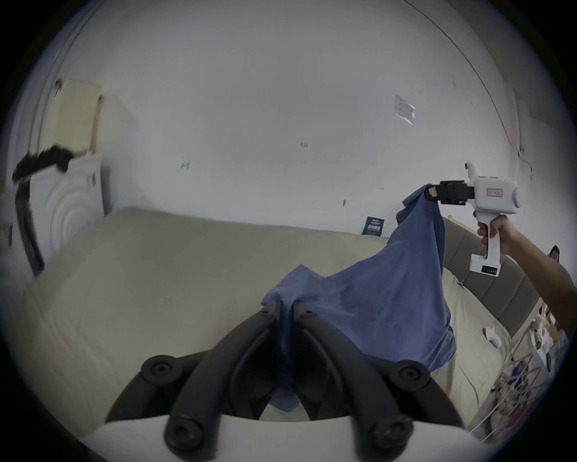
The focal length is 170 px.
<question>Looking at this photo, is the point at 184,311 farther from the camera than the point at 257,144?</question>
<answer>No</answer>
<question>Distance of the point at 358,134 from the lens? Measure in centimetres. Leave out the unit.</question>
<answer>88.3</answer>
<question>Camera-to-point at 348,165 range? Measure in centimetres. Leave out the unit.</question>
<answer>95.6</answer>
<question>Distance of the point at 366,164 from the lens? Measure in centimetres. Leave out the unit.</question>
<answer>97.0</answer>
